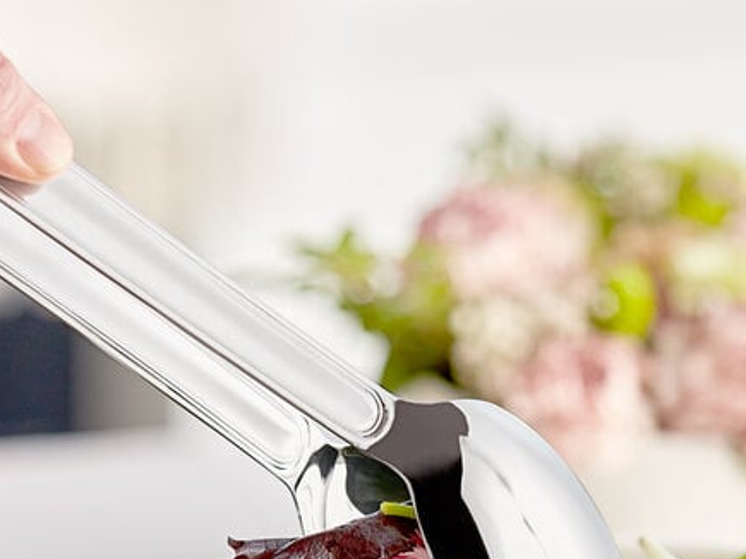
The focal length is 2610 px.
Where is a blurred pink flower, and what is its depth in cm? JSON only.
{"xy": [510, 239], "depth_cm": 135.5}
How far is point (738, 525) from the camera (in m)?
1.293
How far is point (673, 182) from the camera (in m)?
1.429
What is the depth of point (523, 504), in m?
0.780
